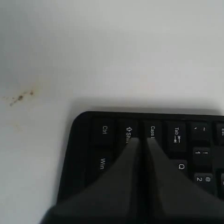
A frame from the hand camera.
**Are my fingertips within 4 centimetres of the keyboard at 203,157? (yes/no)**
no

**Which direction and how far sideways to align the fingertips with the small brown stain at 21,97?**
left 10.1 centimetres

**If the end effector travels 20 centimetres straight along where it's pointed, does it stop short of the small brown stain at 21,97? (yes/no)**
no

